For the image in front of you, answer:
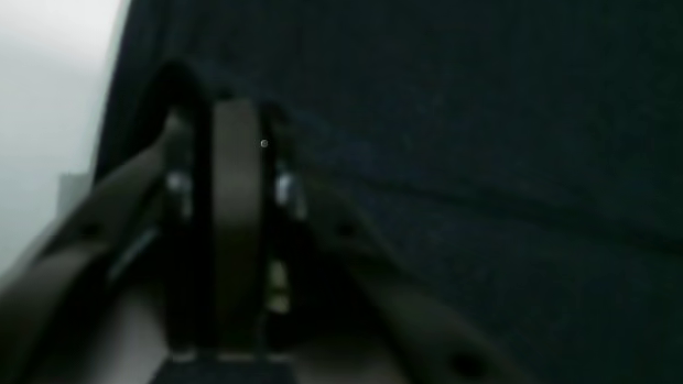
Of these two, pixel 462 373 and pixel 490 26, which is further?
pixel 490 26

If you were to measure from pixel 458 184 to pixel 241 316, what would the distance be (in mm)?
115

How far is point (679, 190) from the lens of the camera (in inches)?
8.65

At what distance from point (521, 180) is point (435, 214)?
31 mm

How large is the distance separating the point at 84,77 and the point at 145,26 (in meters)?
0.025

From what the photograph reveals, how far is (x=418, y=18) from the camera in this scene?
0.661 ft

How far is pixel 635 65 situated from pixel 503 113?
0.051 meters

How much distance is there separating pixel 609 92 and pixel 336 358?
0.558 feet

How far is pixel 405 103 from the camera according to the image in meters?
0.197

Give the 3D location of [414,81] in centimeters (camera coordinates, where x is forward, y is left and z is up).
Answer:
(19.9, -2.2, 3.6)

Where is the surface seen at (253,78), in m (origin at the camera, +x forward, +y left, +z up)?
(0.183, 0.028, 0.035)

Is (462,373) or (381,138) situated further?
(381,138)

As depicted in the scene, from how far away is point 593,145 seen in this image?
213 mm

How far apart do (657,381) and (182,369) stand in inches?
5.72

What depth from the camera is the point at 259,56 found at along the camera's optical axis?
7.25 inches

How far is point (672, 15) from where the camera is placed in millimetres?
227

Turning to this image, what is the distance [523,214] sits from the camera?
0.204 metres

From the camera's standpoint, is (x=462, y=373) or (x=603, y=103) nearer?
(x=462, y=373)

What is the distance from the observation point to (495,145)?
204 mm

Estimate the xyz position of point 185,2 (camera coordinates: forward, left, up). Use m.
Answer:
(0.178, 0.049, 0.059)

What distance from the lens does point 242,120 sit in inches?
4.15
